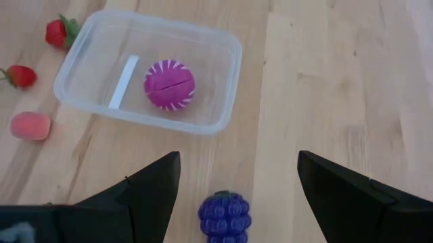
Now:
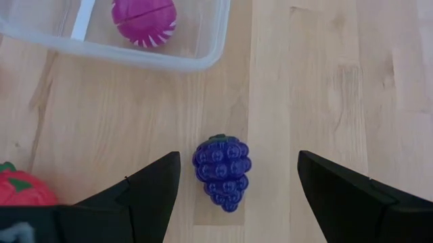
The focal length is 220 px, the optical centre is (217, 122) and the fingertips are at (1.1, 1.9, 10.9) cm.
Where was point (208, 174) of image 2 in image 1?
[210, 228]
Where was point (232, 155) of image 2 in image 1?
[233, 212]
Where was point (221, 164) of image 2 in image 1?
[222, 220]
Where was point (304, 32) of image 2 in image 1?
[311, 96]
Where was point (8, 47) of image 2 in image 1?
[64, 112]
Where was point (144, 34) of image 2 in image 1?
[167, 102]
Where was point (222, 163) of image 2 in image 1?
[223, 218]
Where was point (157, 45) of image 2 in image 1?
[177, 109]
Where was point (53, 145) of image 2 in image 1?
[86, 187]
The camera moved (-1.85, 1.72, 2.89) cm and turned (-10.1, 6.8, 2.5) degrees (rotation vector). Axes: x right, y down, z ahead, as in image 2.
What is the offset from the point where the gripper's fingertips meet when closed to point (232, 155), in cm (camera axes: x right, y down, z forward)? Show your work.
Match in image 1: (233, 212)
Lens distortion: small
Without the rotation = (233, 212) rotated by (10.1, -6.8, -2.5) degrees = (210, 169)
Shift in x = 210 - 232 = -22 px
Pixels from centre = 210 - 217 = -7 px
Depth = (focal length * move right - pixels from centre * move ahead) / shift = (220 * (-1.85) - (-7) * 2.89) / (-22) = (-407 - (-20.23)) / (-22) = -386.77 / (-22) = 17.6 cm
Right of the camera = (x - centre x) * depth / focal length = (232 - 217) * 17.6 / 220 = 1.2 cm
Down from the camera = (y - centre y) * depth / focal length = (155 - 122) * 17.6 / 220 = 2.6 cm
Offset = (right, down, depth) - fingertips = (1.2, 2.6, 17.6) - (1.1, 1.9, 10.9) = (0.1, 0.7, 6.7) cm
Between the fingers? no
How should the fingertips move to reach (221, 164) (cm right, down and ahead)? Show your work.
Match in image 1: (222, 220)
Lens distortion: small
Without the rotation = (222, 220) rotated by (10.1, -6.8, -2.5) degrees = (199, 177)
Shift in x = 199 - 221 = -22 px
Pixels from centre = 199 - 217 = -18 px
Depth = (focal length * move right - pixels from centre * move ahead) / shift = (220 * (-1.85) - (-18) * 2.89) / (-22) = (-407 - (-52.02)) / (-22) = -354.98 / (-22) = 16.1 cm
Right of the camera = (x - centre x) * depth / focal length = (221 - 217) * 16.1 / 220 = 0.3 cm
Down from the camera = (y - centre y) * depth / focal length = (164 - 122) * 16.1 / 220 = 3.1 cm
Offset = (right, down, depth) - fingertips = (0.3, 3.1, 16.1) - (1.1, 1.9, 10.9) = (-0.8, 1.2, 5.2) cm
Between the fingers? no
